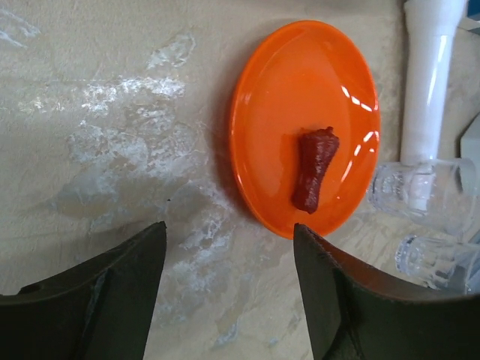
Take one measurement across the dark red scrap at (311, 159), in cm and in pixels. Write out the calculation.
Physical size: about 6.2 cm
Opposite edges: (295, 208), (323, 128)
Apparent size = sqrt((323 - 295)^2 + (208 - 128)^2) = 85 px
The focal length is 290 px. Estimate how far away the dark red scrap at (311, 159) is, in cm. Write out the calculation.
Distance from the camera = focal length * physical size / apparent size = 290 * 6.2 / 85 = 21.2 cm
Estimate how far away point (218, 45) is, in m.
0.174
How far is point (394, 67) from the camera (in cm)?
28.3
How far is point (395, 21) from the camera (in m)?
0.275
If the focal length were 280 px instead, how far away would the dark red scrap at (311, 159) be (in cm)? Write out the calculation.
Distance from the camera = focal length * physical size / apparent size = 280 * 6.2 / 85 = 20.4 cm
